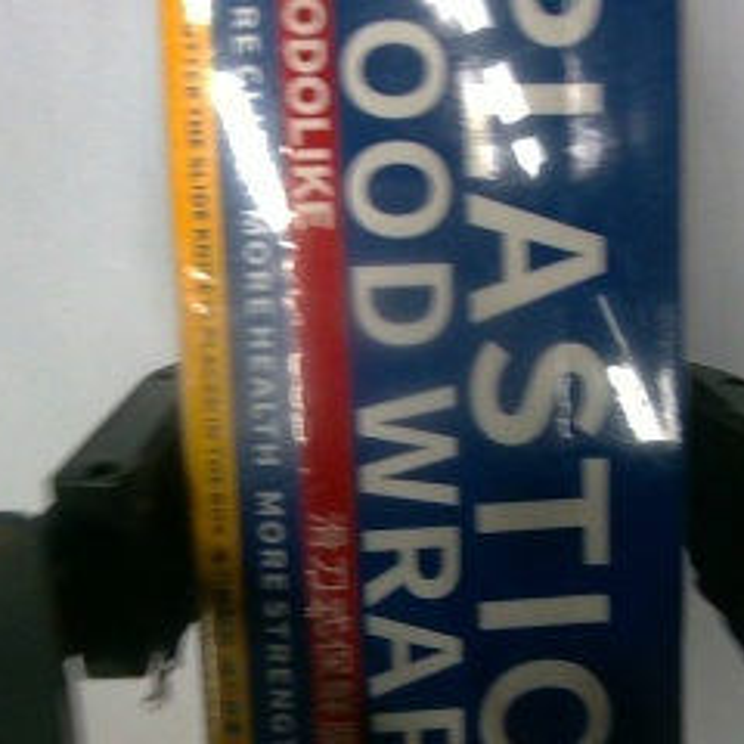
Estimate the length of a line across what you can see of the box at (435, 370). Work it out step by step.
Physical size ≈ 4.1 cm
Endpoints: (186, 375), (676, 367)
Size in the image = √((676 − 186)² + (375 − 367)²) = 490 px
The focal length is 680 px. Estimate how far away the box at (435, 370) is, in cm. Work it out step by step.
Distance from the camera = focal length × physical size ÷ size in the image = 680 × 4.1 ÷ 490 = 5.7 cm
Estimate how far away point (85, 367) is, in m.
0.120
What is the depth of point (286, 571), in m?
0.058
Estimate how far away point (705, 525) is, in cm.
8.1
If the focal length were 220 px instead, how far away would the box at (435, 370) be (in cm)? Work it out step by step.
Distance from the camera = focal length × physical size ÷ size in the image = 220 × 4.1 ÷ 490 = 1.8 cm
